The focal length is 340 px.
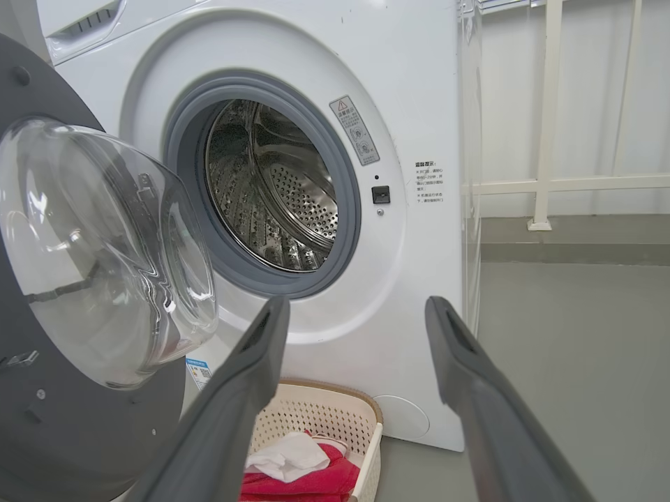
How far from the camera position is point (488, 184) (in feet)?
4.170

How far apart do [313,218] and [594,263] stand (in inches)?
37.00

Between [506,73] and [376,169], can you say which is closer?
[376,169]

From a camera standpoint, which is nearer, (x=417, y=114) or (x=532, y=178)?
(x=417, y=114)

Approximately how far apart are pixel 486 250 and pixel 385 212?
90.2 centimetres

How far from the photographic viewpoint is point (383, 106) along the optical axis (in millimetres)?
381

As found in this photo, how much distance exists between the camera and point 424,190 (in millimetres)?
398

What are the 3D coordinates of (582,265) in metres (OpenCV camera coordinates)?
(0.821, 0.046, 1.099)

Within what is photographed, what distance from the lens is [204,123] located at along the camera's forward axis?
1.803 feet

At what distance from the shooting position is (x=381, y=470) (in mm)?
564

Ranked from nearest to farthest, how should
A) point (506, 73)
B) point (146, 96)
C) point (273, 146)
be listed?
point (146, 96) < point (273, 146) < point (506, 73)

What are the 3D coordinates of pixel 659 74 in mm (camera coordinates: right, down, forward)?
(969, -530, 989)

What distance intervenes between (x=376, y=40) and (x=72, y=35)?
1.686ft

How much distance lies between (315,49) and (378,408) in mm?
498

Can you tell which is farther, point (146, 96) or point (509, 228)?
point (509, 228)

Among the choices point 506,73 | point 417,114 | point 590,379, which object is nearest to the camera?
point 417,114

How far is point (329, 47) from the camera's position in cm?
38.0

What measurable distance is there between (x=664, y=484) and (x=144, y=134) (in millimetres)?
969

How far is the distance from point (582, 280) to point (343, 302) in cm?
89.4

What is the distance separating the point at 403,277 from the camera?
17.87 inches

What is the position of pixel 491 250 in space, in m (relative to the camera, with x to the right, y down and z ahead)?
(0.559, -0.001, 1.210)

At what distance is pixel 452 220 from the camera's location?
40.0 centimetres

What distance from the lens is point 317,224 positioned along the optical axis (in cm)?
90.9
